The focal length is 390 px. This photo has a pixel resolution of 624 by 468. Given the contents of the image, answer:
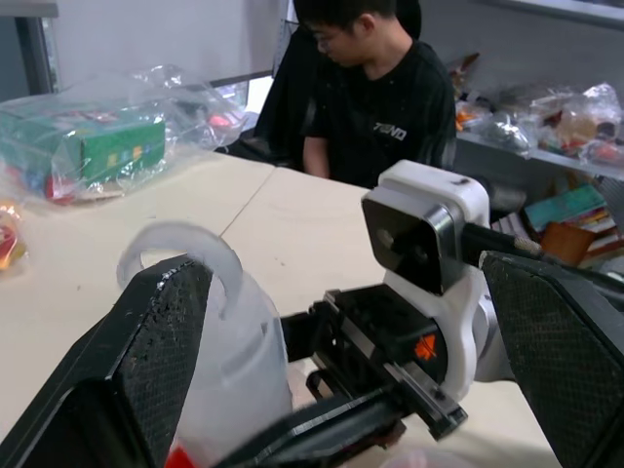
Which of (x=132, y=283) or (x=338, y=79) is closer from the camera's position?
(x=132, y=283)

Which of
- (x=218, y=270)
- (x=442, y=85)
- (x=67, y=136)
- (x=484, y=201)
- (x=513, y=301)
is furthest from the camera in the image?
(x=442, y=85)

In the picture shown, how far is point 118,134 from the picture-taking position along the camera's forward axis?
49.6 centimetres

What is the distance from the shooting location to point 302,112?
1124 millimetres

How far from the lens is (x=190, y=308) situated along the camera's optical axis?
0.087m

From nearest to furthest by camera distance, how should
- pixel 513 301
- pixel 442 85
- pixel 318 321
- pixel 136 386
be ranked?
pixel 136 386
pixel 513 301
pixel 318 321
pixel 442 85

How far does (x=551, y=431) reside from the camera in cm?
7.3

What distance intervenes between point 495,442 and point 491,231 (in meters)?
0.243

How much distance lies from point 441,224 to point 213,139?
1.900 feet

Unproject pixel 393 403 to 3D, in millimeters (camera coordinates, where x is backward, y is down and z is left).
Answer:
(-146, 64, -31)

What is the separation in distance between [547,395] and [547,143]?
1.593m

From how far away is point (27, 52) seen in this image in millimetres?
795

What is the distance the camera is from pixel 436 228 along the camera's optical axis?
140 mm

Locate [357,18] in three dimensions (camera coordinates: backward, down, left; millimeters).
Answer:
(-822, -474, -97)

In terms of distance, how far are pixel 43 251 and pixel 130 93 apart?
0.307 m

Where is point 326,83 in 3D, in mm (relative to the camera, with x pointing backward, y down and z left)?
(-979, -393, -35)

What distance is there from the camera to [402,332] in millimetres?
154

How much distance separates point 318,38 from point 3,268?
770mm

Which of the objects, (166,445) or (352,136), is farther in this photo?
(352,136)

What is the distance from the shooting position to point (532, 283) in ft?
0.262

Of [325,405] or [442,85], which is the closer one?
[325,405]

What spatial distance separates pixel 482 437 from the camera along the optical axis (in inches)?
11.95

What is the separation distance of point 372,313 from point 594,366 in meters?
0.105
